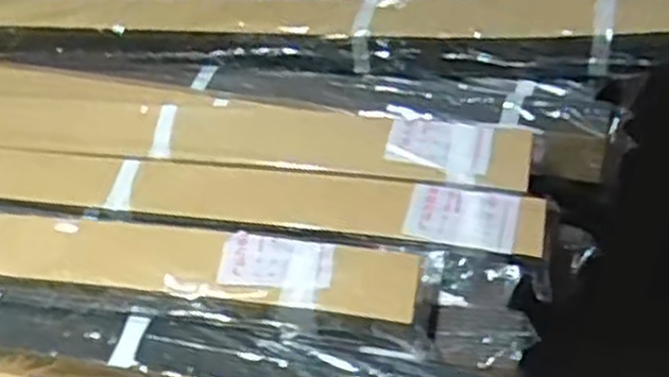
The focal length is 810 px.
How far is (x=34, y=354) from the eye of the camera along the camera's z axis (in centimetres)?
79.2

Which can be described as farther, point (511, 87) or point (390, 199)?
point (511, 87)

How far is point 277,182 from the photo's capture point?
2.916 ft

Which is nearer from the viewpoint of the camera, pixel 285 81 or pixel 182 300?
pixel 182 300

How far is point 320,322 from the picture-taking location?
0.743m

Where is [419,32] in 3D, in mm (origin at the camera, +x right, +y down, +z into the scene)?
(100, -183, 974)

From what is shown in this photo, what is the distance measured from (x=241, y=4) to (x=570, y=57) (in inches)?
16.17

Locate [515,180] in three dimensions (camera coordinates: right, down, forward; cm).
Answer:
(21.0, -0.9, 96.7)

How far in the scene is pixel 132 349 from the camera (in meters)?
0.769

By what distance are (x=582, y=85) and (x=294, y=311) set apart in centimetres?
46.1

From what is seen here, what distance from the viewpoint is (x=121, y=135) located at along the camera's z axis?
0.925 metres

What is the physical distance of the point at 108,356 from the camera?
2.559ft

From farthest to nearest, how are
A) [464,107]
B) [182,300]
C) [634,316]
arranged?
[634,316] > [464,107] > [182,300]

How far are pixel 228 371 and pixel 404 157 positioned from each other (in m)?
0.291

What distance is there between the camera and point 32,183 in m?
0.921

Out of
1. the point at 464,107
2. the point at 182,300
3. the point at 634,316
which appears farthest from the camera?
the point at 634,316

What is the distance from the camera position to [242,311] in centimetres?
74.1

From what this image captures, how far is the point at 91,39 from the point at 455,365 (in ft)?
2.068

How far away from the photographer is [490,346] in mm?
761

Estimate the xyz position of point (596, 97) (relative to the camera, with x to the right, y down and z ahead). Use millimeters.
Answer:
(305, -106, 981)

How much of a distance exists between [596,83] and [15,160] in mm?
686

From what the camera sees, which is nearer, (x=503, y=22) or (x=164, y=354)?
(x=164, y=354)

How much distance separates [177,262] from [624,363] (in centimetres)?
142.6
